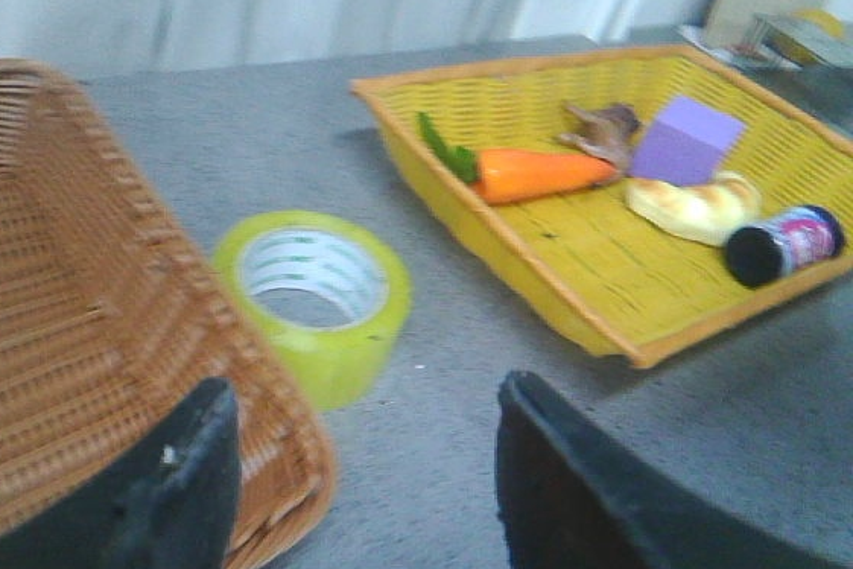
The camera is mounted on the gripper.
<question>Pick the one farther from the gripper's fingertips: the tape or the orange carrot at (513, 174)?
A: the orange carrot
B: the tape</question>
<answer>A: the orange carrot</answer>
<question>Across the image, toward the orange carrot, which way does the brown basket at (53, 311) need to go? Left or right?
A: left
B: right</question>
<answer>B: right</answer>
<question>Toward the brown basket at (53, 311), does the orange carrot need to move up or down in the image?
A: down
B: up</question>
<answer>A: down</answer>
